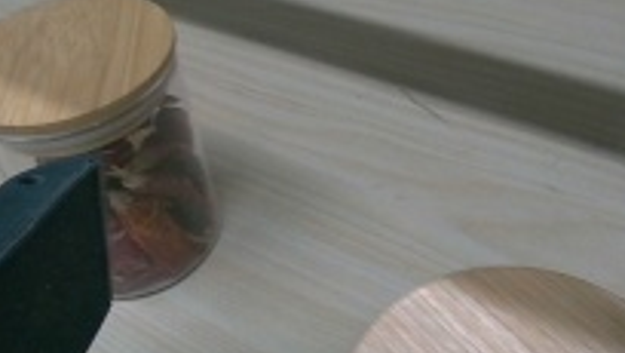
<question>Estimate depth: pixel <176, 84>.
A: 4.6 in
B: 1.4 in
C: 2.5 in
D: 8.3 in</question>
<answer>D</answer>
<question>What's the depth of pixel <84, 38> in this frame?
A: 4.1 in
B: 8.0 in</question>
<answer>B</answer>
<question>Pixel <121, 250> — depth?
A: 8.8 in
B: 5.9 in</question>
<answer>A</answer>
